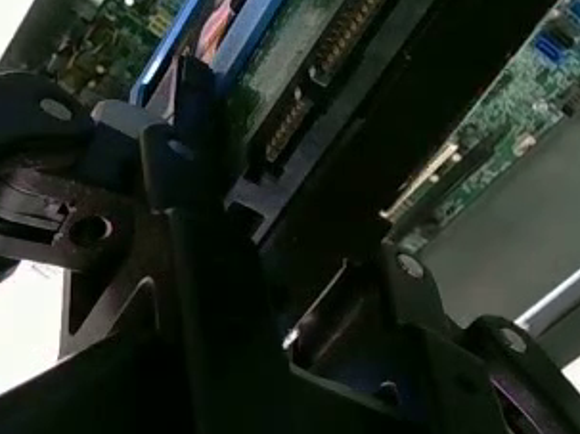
Operator: What depth would a depth sensor at the camera report for the surface at x=31, y=211?
Robot: 105 millimeters
Operator: which one closer to camera, the surface at x=504, y=201 or the surface at x=423, y=433?
Robot: The surface at x=423, y=433
Operator: Tell which is farther away: the surface at x=265, y=226 or the surface at x=157, y=243.
Robot: The surface at x=265, y=226
